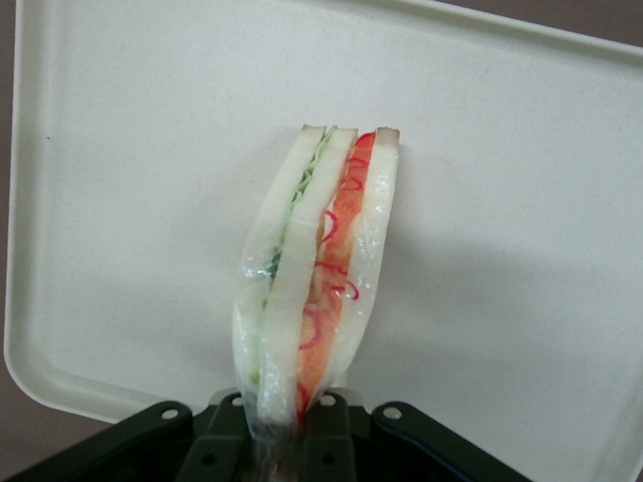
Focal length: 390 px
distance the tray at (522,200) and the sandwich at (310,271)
About 136 millimetres.
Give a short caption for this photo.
Wrapped sandwich over a pale tray
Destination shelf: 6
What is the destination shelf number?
6
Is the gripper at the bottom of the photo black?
Yes, it is black.
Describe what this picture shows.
A black gripper is at the end of a plastic-wrapped sandwich with green and red fillings, above a pale tray.
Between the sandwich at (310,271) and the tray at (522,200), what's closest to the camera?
The sandwich.
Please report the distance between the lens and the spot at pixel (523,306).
About 215 millimetres.
